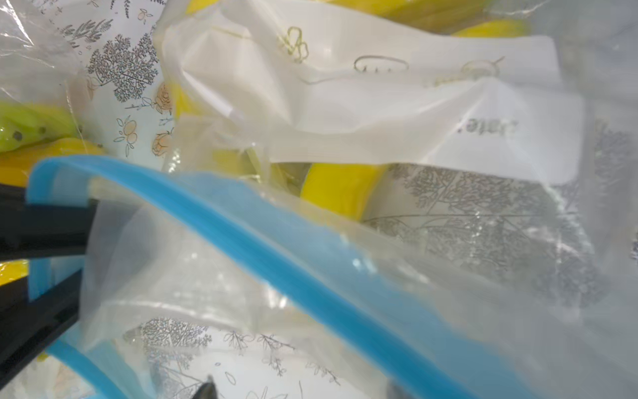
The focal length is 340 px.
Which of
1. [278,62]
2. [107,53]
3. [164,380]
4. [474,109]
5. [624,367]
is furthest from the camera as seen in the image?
[107,53]

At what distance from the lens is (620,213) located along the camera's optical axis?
16.4cm

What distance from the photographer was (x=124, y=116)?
0.267 metres

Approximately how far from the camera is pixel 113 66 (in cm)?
28.6

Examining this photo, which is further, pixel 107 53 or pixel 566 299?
pixel 107 53

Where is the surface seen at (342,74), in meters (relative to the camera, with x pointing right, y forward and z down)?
(0.008, 0.118, -0.040)

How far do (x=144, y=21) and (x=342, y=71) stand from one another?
25.8 cm

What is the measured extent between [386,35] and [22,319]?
133 millimetres

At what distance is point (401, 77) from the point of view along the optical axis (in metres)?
0.111

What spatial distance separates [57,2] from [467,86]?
0.423m

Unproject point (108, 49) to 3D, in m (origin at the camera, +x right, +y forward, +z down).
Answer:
(-0.192, 0.294, -0.127)

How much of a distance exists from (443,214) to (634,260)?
0.080 metres

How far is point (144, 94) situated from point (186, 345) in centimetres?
18.8

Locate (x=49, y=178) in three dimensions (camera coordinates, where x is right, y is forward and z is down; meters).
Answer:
(-0.067, 0.078, -0.005)

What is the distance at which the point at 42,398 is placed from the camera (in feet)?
0.719

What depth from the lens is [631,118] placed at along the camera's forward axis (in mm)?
173

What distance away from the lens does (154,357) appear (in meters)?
0.205

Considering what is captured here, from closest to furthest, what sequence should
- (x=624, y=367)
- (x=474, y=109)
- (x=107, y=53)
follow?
(x=474, y=109) < (x=624, y=367) < (x=107, y=53)

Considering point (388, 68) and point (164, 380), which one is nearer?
point (388, 68)

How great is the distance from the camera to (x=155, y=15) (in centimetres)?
28.7

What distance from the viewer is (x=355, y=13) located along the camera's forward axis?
11.9 centimetres

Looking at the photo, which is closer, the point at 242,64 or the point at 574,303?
the point at 242,64
